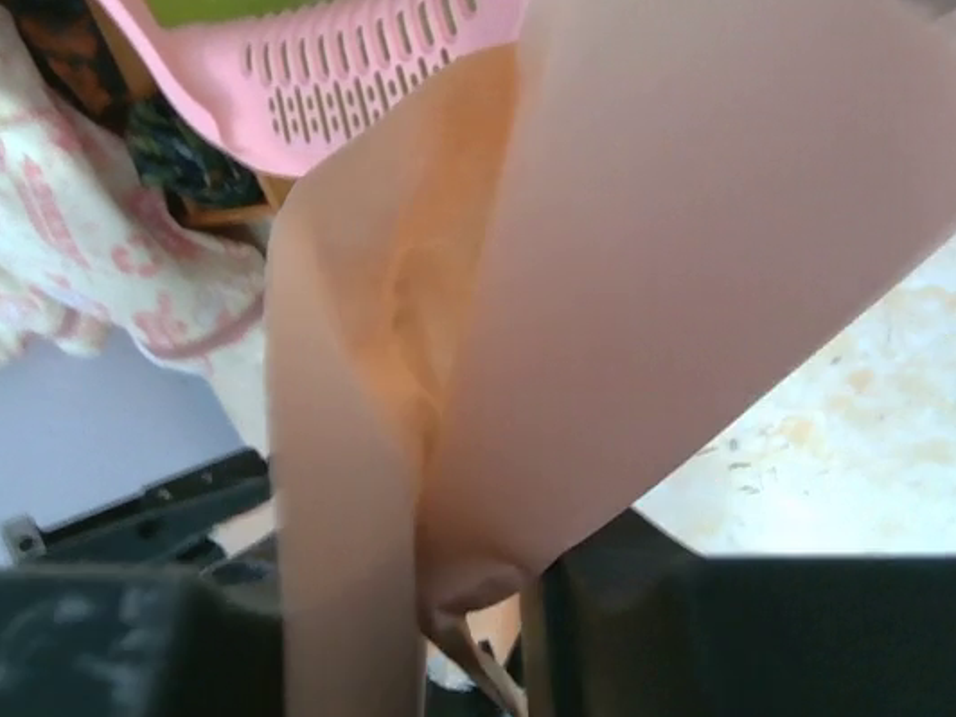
How far would the fingers have to move in a straight line to touch the litter box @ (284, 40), in metres? Just the number.
Answer:
0.259
